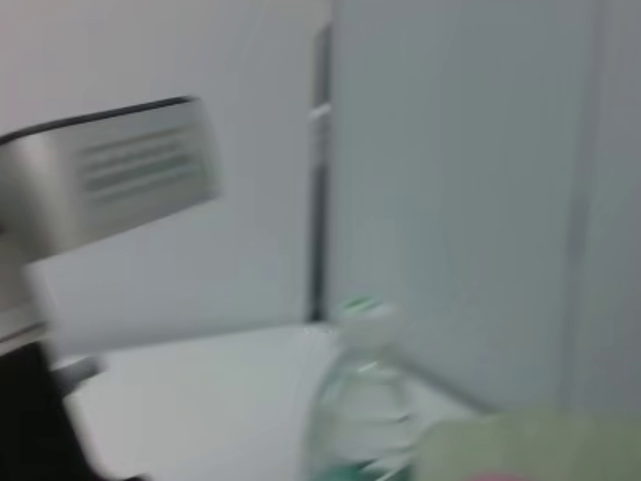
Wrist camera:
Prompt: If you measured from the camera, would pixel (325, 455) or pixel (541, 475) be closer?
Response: Pixel (325, 455) is closer.

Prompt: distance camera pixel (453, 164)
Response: Its depth is about 0.85 meters.

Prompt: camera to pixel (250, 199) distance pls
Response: 1.04 meters or so.

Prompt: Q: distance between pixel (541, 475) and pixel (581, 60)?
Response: Estimated: 0.29 meters.

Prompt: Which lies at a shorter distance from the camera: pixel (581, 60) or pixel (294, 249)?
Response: Pixel (581, 60) is in front.

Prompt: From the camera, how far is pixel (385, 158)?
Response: I'd estimate 0.95 meters.

